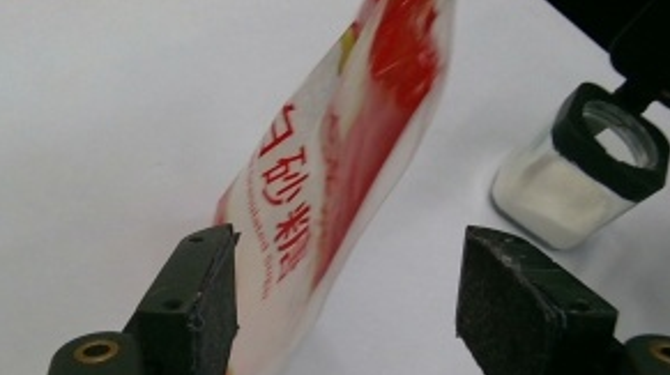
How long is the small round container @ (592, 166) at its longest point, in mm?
100 mm
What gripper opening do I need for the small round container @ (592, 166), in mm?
68 mm
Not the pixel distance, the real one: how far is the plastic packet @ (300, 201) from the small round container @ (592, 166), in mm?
223 mm
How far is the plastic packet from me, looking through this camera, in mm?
166 mm
